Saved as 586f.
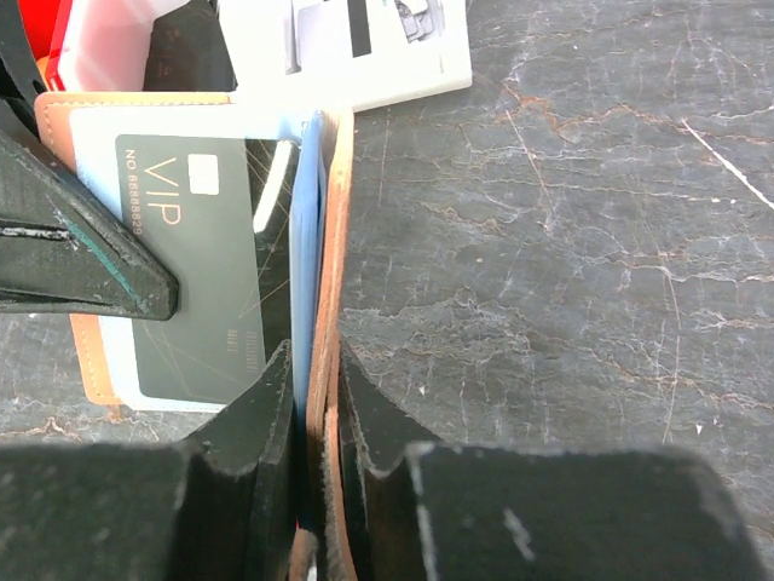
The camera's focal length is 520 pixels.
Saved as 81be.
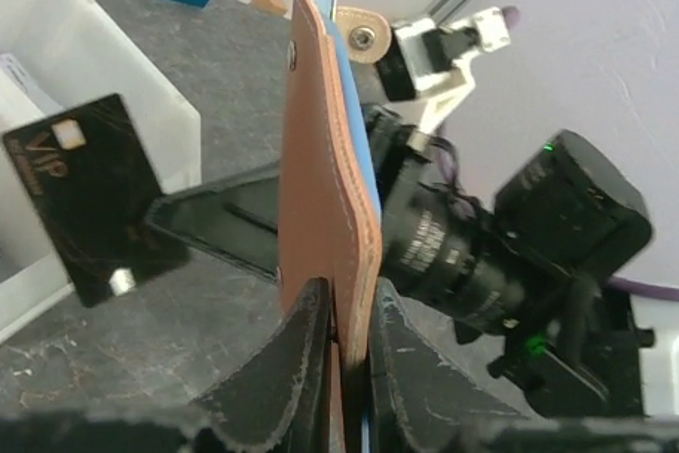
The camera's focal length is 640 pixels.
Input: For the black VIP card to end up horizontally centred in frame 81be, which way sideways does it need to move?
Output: Right.
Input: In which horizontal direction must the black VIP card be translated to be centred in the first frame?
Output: Right.
